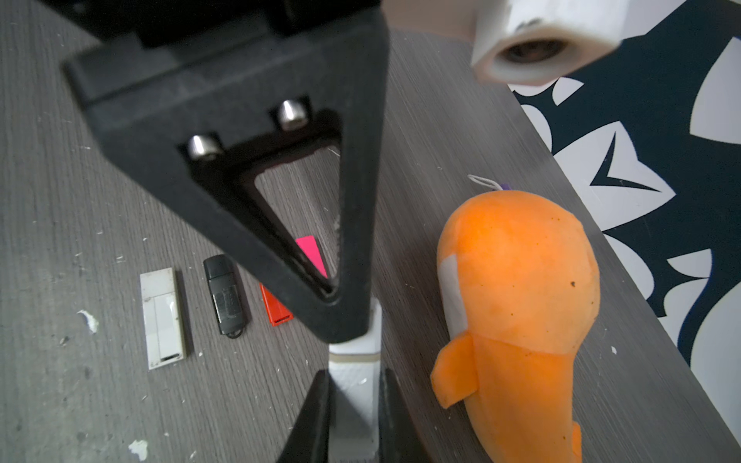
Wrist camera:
Which appears later when sweeping across the photo from right to left, the orange plush near (x=517, y=289) or the white usb drive near (x=357, y=360)?
[A] the orange plush
[B] the white usb drive
-> B
From the camera's view, the white usb drive near (x=357, y=360) is not on which side of the orange plush near (x=517, y=289): right or left?
[A] right
[B] left
-> A
